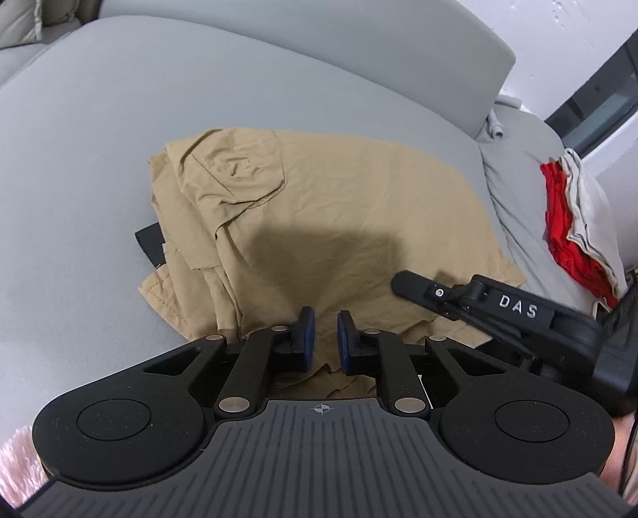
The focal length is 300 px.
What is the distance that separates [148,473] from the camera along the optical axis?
0.115ft

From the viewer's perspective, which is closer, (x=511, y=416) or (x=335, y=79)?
(x=511, y=416)

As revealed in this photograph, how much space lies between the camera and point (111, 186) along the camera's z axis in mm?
157

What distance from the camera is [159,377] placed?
64 millimetres

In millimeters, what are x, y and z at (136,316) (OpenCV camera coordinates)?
(-100, 35, 131)

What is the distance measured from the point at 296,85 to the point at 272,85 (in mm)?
37

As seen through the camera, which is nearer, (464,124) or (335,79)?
(335,79)

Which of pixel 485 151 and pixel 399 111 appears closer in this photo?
pixel 399 111

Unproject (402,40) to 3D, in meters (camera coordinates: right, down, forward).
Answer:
(0.141, -0.381, 0.430)

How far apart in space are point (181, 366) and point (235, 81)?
294 mm

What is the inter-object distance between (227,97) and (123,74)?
0.12 metres

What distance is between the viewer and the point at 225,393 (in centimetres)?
6.3

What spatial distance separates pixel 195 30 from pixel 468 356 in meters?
0.49

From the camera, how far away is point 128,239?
0.487ft

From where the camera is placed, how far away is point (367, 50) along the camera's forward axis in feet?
1.44

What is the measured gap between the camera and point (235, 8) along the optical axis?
0.35 meters

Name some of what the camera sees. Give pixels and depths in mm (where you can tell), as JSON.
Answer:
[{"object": "backrest", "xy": [319, 44], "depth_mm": 419}, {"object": "black strap", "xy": [150, 243]}, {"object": "grey sofa seat", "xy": [80, 167], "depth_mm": 150}]

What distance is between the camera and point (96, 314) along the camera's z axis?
0.12 meters
